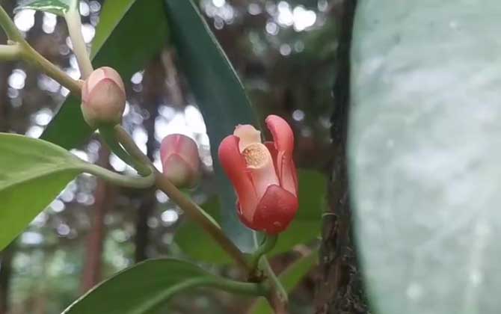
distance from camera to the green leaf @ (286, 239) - 24.4 cm
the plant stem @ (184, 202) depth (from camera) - 18.3 cm
